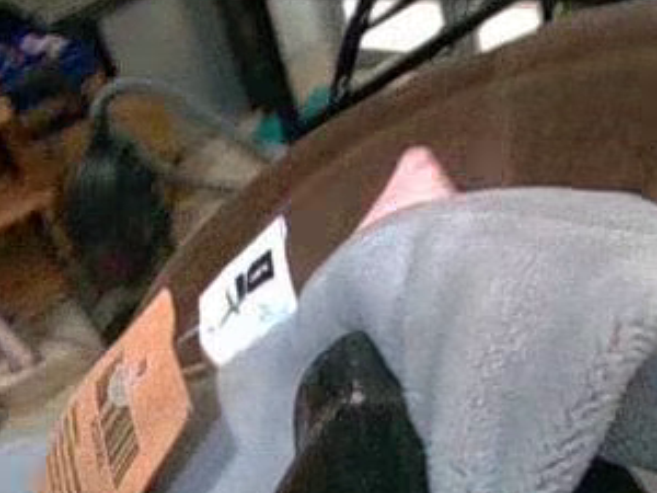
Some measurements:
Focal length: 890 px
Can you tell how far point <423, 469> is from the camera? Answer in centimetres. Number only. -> 6.6
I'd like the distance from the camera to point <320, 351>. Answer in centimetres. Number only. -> 9.7
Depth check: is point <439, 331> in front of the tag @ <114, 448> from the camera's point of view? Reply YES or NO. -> YES
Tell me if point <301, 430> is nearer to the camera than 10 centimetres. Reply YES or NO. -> YES
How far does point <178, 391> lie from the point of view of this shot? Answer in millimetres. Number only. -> 132
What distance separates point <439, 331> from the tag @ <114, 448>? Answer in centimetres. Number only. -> 8.6
